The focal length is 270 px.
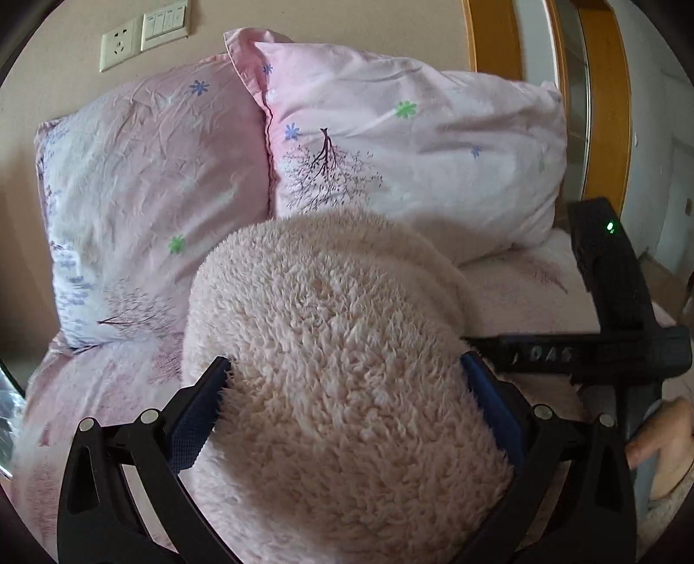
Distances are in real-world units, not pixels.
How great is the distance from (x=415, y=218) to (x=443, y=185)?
0.055m

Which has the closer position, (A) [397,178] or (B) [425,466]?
(B) [425,466]

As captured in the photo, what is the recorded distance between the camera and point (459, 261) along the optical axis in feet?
1.179

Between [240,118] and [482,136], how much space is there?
0.962 feet

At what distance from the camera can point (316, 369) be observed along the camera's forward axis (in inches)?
3.64

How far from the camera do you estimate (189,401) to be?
7.3 centimetres

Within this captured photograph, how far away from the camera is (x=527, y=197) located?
31.7cm

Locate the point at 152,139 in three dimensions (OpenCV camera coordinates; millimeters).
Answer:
(-225, -166, 218)

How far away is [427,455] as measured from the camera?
2.84 inches

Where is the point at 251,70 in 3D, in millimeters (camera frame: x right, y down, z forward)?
(-110, -248, 227)

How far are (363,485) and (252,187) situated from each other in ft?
1.052

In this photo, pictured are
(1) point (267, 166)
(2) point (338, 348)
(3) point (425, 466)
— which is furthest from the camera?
(1) point (267, 166)

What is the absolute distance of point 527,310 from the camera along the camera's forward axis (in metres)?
0.299

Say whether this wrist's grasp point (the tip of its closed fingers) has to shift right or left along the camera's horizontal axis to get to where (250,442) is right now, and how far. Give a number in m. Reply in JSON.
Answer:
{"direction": "left", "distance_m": 0.034}

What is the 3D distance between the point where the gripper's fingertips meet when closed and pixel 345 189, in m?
0.218

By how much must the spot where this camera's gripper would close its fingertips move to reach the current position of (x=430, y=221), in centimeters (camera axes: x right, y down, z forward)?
(10.7, -11.1, 19.0)

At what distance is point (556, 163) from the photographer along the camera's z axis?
0.308 meters

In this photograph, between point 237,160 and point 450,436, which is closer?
point 450,436

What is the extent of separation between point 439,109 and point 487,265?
0.822 ft

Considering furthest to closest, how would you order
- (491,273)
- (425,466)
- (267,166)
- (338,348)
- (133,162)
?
(491,273) > (267,166) > (133,162) > (338,348) > (425,466)

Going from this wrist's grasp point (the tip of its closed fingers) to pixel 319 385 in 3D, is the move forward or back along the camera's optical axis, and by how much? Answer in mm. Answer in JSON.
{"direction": "back", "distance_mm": 42}

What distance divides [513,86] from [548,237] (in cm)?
31.8

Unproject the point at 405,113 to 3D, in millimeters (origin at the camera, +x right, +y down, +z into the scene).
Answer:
(63, -176, 237)

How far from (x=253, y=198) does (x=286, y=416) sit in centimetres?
28.5

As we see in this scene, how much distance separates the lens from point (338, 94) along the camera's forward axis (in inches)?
8.99

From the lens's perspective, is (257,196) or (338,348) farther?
(257,196)

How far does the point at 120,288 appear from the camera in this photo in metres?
0.244
